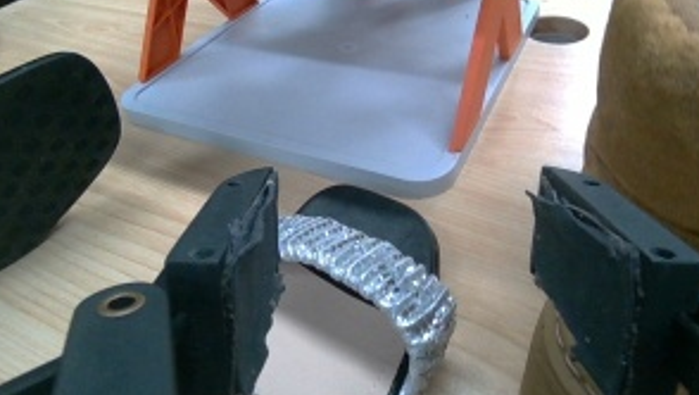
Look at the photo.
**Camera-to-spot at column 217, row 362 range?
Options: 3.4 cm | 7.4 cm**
7.4 cm

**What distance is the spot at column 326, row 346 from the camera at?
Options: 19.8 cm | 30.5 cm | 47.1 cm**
19.8 cm

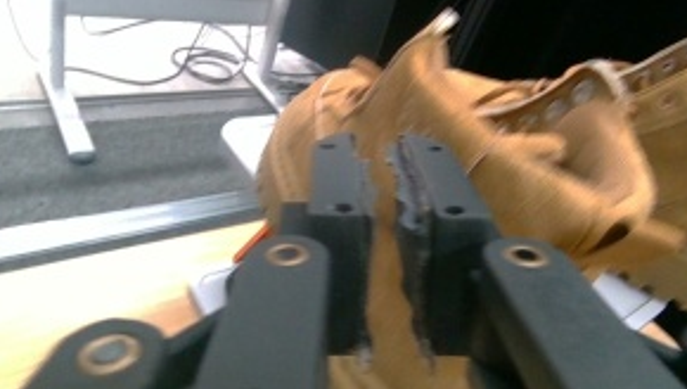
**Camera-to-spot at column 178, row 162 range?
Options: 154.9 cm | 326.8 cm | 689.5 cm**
154.9 cm

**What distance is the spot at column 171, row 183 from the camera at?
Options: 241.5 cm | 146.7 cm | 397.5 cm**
146.7 cm

